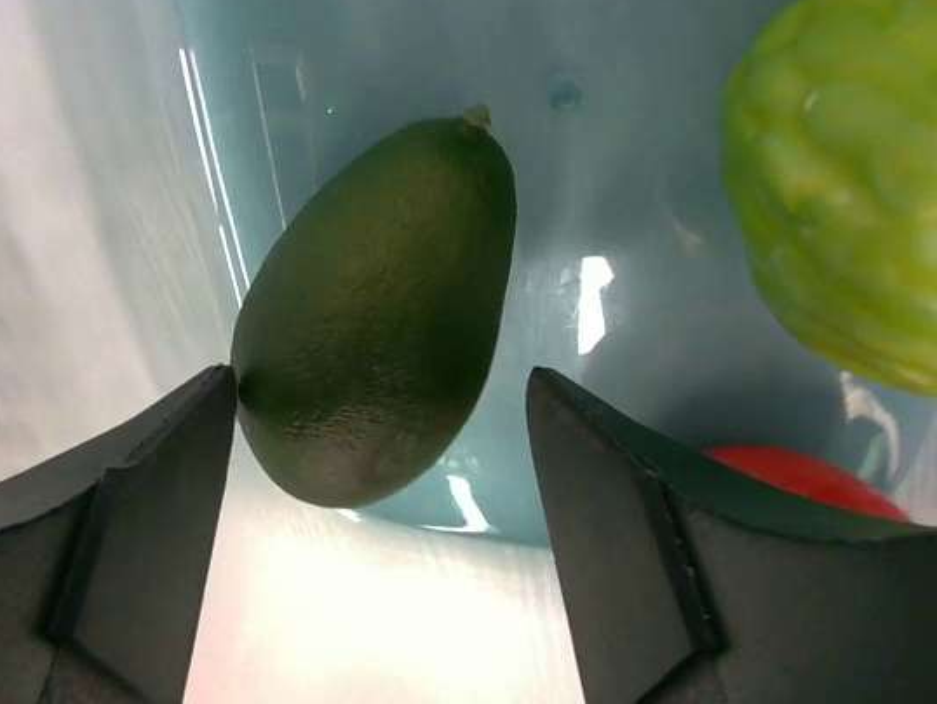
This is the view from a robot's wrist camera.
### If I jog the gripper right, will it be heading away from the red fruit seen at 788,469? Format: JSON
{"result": false}

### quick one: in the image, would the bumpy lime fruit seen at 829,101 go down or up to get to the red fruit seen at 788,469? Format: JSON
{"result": "down"}

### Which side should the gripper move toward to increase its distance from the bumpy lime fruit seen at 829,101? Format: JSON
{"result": "left"}

